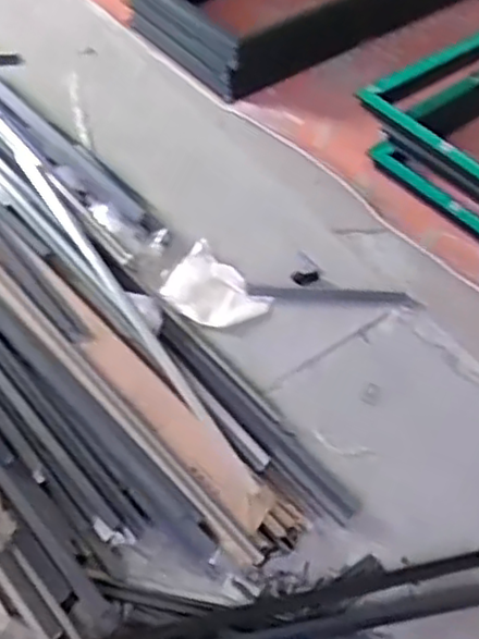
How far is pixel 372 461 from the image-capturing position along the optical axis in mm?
1616

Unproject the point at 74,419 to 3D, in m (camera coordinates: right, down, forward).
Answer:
(-0.353, 0.213, 1.566)

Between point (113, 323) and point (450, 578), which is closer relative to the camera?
point (450, 578)

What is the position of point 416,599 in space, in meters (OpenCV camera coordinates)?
(0.335, 0.531, 1.430)

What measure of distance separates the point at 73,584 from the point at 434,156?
54.90 inches

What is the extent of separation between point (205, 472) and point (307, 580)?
0.284 meters

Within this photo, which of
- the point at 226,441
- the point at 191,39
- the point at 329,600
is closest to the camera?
the point at 329,600

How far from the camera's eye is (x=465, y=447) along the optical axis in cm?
164.6

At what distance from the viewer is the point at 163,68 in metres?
2.411

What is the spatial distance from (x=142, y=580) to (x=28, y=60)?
1.843 m

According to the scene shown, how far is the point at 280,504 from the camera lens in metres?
1.500

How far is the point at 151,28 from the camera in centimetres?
252.6

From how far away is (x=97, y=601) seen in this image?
135.7 cm

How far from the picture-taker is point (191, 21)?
231.3 centimetres

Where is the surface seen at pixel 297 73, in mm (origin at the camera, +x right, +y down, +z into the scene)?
(191, -808, 2384)

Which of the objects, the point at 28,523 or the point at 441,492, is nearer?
the point at 28,523

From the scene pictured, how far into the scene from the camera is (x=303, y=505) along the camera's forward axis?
1527 mm

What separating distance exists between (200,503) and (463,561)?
0.530 meters

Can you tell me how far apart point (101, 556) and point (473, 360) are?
979 mm

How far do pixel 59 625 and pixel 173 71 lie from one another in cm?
177.5

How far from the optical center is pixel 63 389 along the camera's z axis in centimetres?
161.1

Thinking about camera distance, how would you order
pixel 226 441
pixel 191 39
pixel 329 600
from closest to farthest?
pixel 329 600 < pixel 226 441 < pixel 191 39

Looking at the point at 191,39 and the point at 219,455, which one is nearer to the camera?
the point at 219,455
